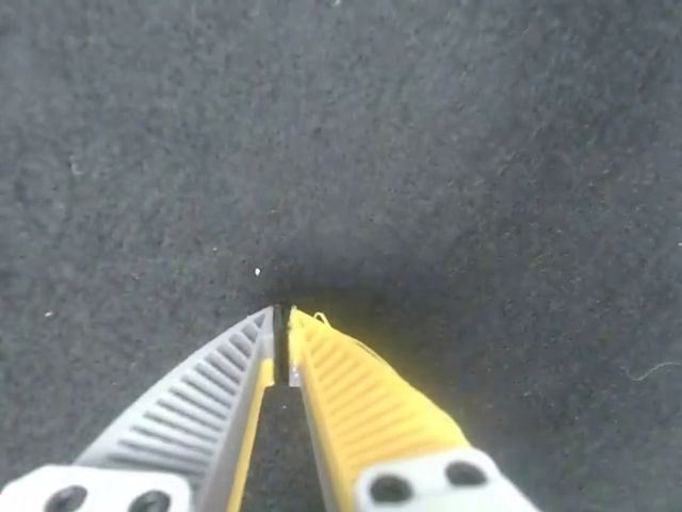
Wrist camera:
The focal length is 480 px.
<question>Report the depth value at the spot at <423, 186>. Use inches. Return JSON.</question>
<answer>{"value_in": 5.6}</answer>
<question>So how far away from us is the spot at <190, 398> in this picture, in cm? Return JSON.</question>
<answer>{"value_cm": 9.3}</answer>
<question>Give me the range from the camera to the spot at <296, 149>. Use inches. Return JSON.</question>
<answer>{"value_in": 5.0}</answer>
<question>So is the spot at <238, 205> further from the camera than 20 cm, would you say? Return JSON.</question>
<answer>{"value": false}</answer>
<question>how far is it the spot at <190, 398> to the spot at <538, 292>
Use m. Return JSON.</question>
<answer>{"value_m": 0.117}</answer>
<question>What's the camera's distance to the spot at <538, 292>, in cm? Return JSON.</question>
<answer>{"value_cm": 15.9}</answer>
